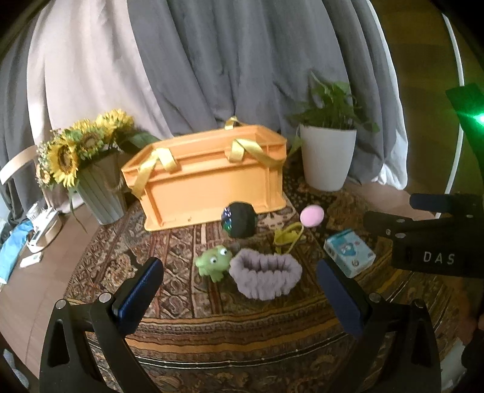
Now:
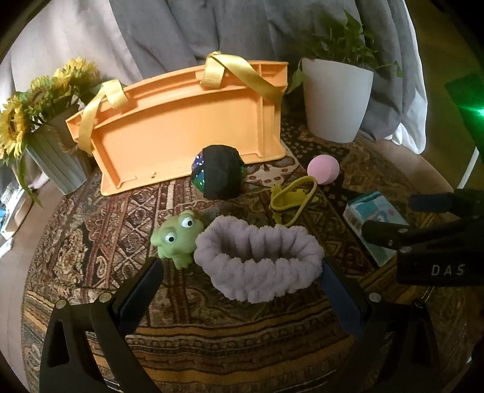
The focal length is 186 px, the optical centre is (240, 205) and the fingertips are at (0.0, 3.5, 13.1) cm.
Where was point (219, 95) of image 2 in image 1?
[240, 166]
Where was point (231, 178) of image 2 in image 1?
[249, 225]
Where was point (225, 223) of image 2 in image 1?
[246, 252]
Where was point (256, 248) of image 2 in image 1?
[263, 266]
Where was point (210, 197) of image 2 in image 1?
[233, 237]
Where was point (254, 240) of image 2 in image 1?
[262, 261]
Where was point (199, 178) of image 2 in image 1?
[227, 224]
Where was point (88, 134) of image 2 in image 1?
[142, 184]
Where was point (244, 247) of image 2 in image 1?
[257, 265]
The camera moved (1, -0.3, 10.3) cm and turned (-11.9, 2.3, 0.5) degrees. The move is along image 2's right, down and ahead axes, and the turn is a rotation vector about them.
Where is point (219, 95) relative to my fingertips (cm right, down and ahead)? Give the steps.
Match in image 1: (240, 166)
Lens distortion: too large to triangulate
Estimated depth ≈ 18.5 cm
Right of the camera ≈ -2.4 cm
Down from the camera ≈ -12.6 cm
From the fingertips = (right, down, depth) - fingertips = (-2.4, -12.6, 18.5) - (0.0, 3.5, 13.1) = (-2.4, -16.1, 5.4) cm
Between the fingers? no
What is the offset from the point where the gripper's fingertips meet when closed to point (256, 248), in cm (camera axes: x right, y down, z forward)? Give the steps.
Match in image 1: (263, 266)
Lens distortion: too large to triangulate
Estimated depth ≈ 11.8 cm
Right of the camera = (x - centre x) · depth / focal length = (256 - 240) · 11.8 / 186 = 1.0 cm
Down from the camera = (y - centre y) · depth / focal length = (248 - 205) · 11.8 / 186 = 2.7 cm
From the fingertips = (right, down, depth) - fingertips = (1.0, 2.7, 11.8) - (0.0, 3.5, 13.1) = (1.0, -0.8, -1.3) cm
Between the fingers? yes
